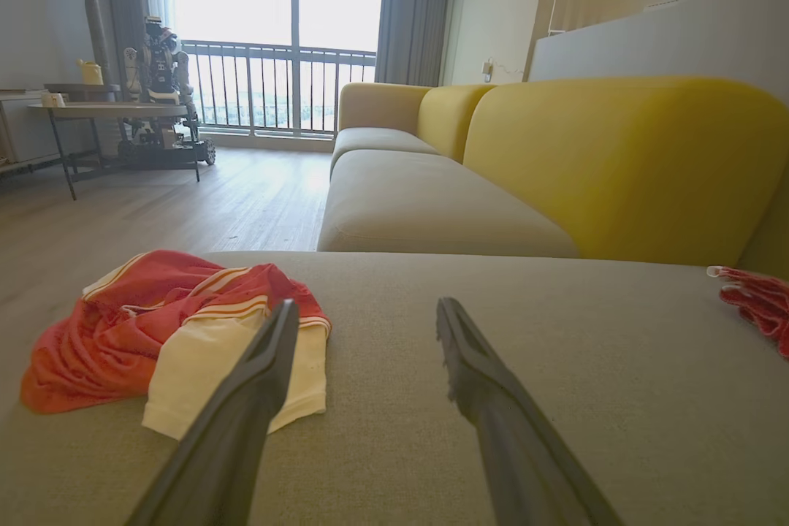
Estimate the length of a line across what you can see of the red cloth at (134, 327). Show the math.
Actual span: about 22.5 cm
Edges: (29, 367), (281, 272)
Span in pixels = sqrt((281 - 29)^2 + (367 - 272)^2) = 269 px
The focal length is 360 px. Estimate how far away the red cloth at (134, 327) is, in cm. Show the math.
Distance = focal length * actual span / span in pixels = 360 * 22.5 / 269 = 30.1 cm
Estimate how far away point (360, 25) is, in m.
3.51
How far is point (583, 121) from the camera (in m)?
0.85
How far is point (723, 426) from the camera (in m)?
0.27
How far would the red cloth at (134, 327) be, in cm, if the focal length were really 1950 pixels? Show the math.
Distance = focal length * actual span / span in pixels = 1950 * 22.5 / 269 = 163.1 cm
